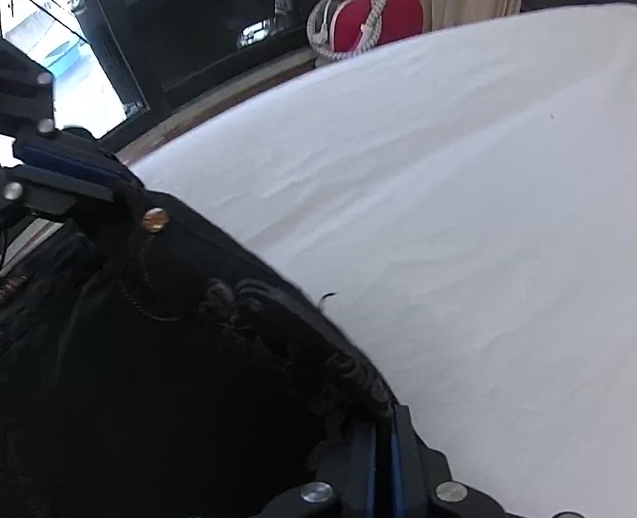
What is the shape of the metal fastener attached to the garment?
The fastener is round.
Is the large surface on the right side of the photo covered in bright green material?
No, the material is white.
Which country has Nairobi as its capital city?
Nairobi is the capital city of Kenya.
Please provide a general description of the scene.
A black garment with a copper-coloured button lies in front of a large white surface, with dark gripper parts visible at the left and bottom edges. In the background are a red object with pale rope or cord around it and a dark-framed window or door with bright light beyond it.
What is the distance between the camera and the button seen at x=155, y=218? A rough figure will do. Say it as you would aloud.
One hundred nineteen millimetres
